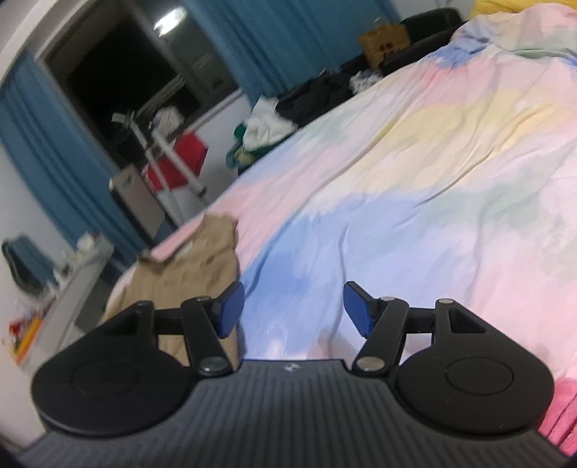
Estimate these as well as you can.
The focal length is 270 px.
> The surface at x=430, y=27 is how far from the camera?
approximately 114.7 cm
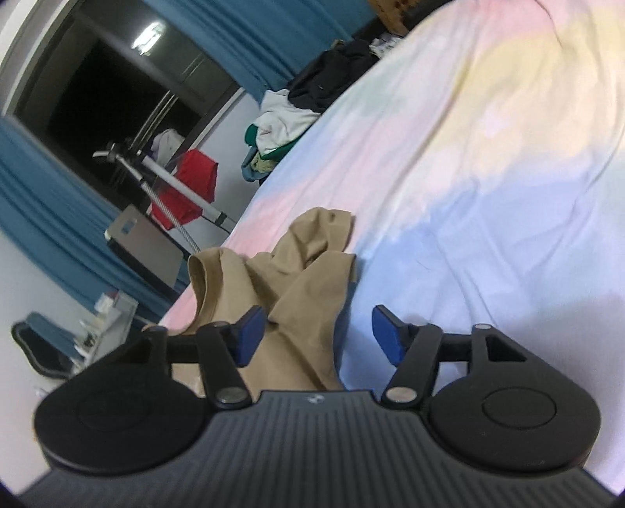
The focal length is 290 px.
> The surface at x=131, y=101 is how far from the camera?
approximately 145.0 cm
